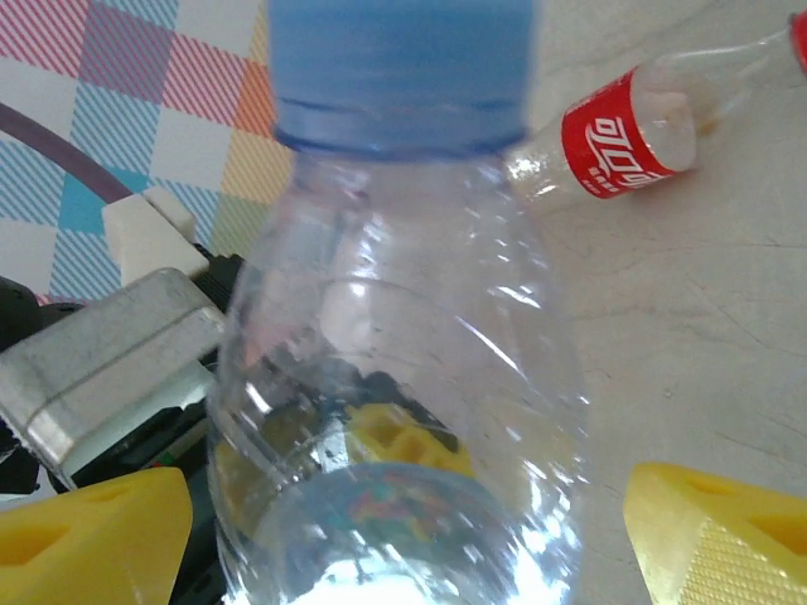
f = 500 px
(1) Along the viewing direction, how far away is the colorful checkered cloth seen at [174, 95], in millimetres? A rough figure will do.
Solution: 606
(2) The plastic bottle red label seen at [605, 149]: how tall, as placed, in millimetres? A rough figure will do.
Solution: 64
